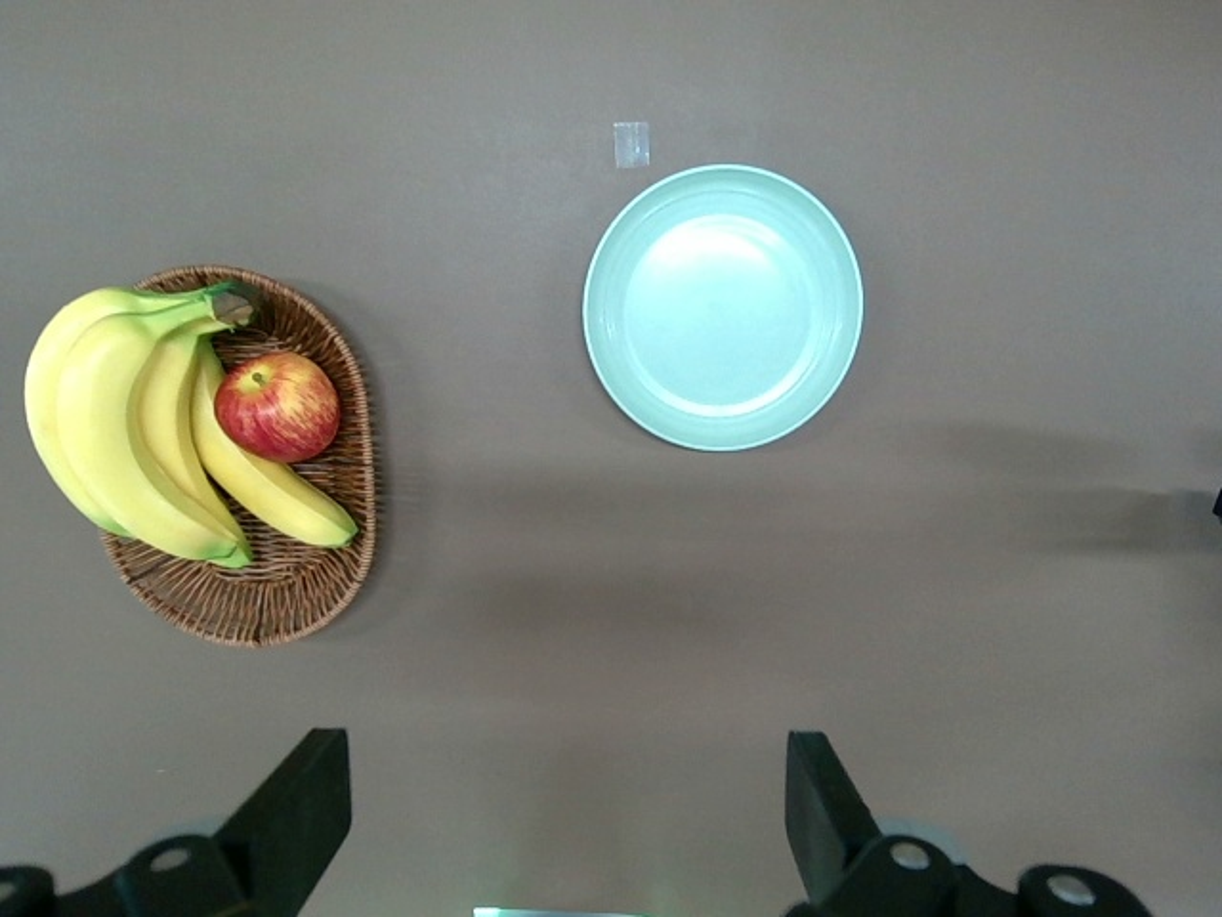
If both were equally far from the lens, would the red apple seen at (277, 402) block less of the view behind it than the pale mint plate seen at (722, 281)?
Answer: Yes.
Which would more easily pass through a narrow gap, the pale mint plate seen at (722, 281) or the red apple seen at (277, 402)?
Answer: The red apple.
